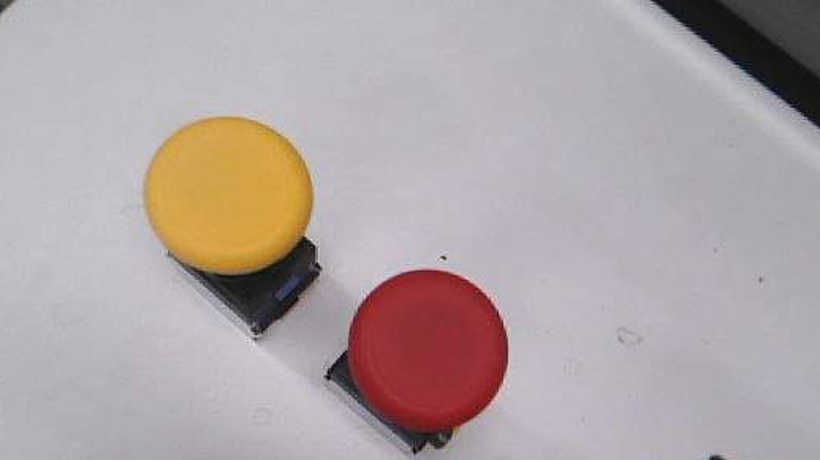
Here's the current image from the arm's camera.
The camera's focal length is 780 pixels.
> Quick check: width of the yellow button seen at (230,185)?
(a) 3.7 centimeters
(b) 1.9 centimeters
a
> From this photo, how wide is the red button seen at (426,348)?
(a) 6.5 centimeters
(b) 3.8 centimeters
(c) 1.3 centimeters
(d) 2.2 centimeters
b
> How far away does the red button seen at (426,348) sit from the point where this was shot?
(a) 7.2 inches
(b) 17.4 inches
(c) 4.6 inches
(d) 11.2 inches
a
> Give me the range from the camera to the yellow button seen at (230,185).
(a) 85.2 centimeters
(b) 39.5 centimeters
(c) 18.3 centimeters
c
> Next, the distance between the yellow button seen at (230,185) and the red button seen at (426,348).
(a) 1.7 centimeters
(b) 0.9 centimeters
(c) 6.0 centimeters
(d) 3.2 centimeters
c
